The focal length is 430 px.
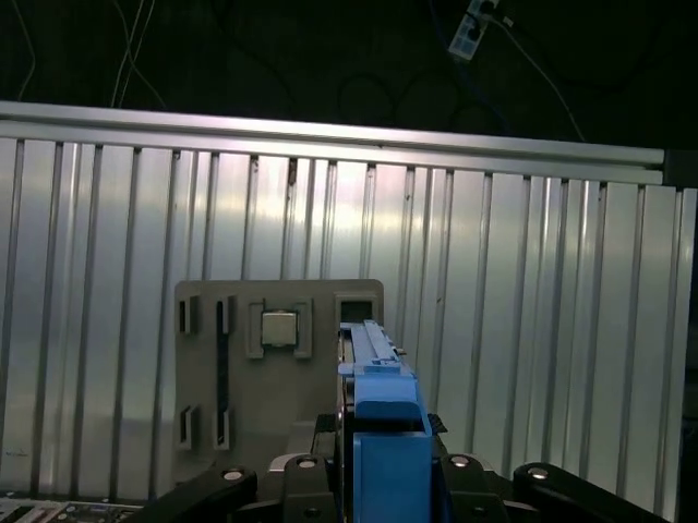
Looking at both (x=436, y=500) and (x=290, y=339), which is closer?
(x=436, y=500)

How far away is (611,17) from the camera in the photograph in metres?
1.289

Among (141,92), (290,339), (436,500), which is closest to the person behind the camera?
(436,500)

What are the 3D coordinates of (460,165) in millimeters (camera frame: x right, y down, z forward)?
(115, -105, 438)

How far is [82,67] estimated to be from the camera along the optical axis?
128.9 centimetres

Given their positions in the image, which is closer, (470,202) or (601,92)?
(470,202)

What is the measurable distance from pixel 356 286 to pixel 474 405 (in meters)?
0.173

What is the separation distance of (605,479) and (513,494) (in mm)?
423

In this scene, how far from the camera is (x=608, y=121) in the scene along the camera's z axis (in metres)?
1.288

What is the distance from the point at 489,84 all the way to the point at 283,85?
613mm

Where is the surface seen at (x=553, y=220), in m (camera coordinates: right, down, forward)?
(0.211, -0.049, 0.441)

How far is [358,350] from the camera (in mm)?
173

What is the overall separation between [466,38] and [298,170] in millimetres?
1084

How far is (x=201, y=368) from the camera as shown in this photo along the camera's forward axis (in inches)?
16.84

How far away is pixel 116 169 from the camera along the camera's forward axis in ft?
1.435

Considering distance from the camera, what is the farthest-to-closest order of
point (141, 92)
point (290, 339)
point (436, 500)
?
point (141, 92) → point (290, 339) → point (436, 500)

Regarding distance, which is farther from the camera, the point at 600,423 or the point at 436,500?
the point at 600,423

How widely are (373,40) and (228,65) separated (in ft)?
1.437

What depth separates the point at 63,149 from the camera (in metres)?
0.436

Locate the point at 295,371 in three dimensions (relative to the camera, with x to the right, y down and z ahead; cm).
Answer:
(-5.2, 10.2, 42.8)

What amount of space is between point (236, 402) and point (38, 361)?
8.17 inches

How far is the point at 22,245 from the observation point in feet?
1.428

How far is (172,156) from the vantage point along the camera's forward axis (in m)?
0.441
